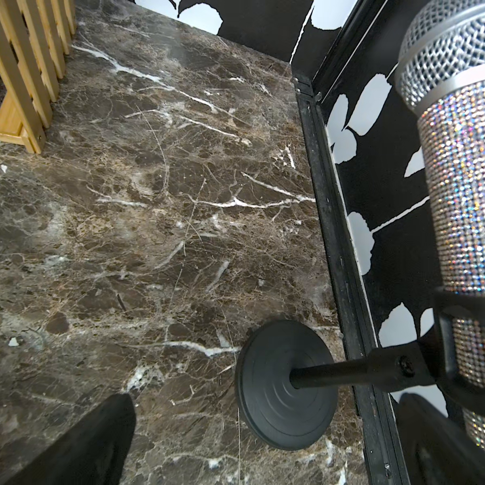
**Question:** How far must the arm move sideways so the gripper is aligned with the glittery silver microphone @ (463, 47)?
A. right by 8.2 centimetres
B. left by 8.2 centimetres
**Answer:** A.

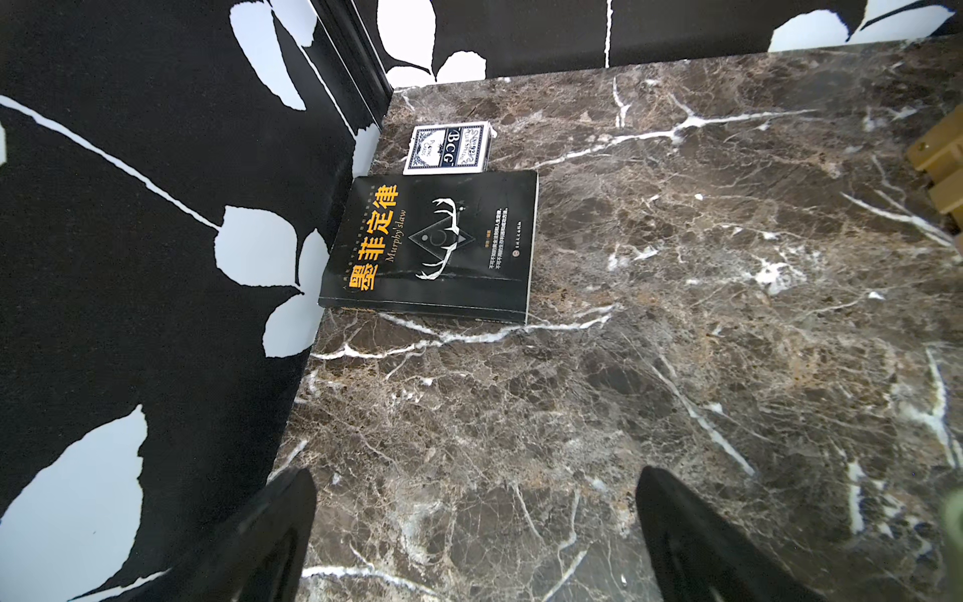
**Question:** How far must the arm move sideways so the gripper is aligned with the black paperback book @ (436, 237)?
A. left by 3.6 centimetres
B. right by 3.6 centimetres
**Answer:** A.

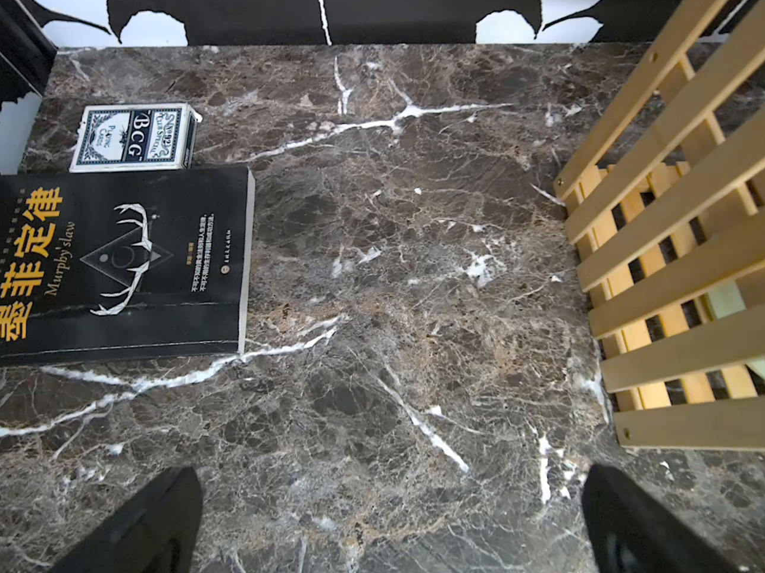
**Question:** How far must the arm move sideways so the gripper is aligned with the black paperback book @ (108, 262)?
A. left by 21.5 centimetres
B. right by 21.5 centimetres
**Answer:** A.

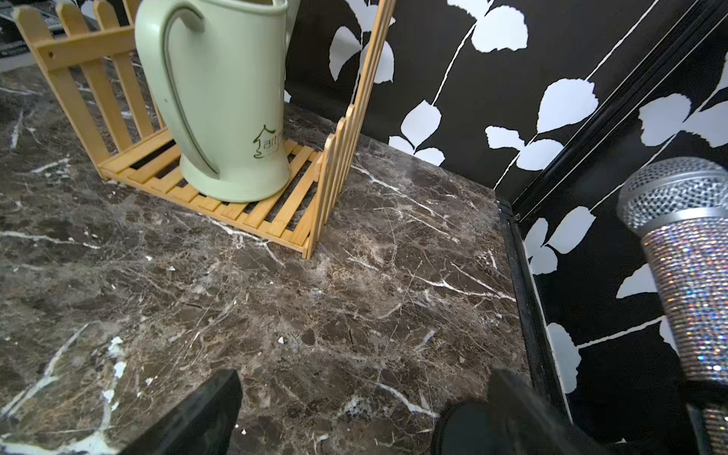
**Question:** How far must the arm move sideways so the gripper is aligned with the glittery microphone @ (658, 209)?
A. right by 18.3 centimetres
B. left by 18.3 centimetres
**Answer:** A.

